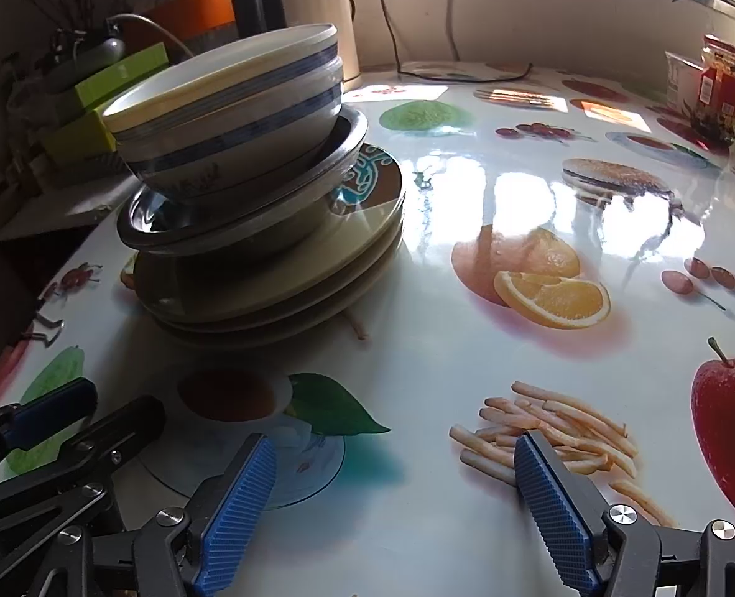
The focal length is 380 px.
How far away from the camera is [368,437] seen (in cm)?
12.7

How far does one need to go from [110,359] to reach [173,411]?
0.224 feet

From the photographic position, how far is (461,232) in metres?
0.198

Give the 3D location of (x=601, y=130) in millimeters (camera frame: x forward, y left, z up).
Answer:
(290, -217, 167)

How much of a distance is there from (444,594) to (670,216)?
251 mm

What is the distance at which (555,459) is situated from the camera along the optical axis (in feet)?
0.290

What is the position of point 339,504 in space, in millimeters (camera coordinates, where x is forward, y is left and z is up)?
(111, 10, -66)

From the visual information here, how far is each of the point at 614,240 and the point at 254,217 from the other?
0.182 metres

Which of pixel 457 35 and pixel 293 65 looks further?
pixel 457 35

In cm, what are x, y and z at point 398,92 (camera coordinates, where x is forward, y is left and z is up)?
(40.3, -3.3, 24.3)

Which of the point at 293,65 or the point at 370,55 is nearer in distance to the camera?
the point at 293,65

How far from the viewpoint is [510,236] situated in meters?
0.191

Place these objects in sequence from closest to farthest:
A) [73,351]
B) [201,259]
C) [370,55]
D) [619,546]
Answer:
[619,546], [201,259], [73,351], [370,55]

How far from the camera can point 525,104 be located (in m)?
0.347

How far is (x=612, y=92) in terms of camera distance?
39.9 centimetres

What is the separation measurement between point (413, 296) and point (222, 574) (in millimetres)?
133

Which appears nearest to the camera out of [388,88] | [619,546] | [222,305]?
[619,546]

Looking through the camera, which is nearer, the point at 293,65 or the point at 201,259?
the point at 293,65

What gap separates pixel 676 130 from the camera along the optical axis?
12.04 inches

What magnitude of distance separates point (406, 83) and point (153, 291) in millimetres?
418

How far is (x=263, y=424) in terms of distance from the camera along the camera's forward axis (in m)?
0.137

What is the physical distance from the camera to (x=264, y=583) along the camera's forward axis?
94 millimetres

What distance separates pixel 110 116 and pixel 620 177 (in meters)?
0.305
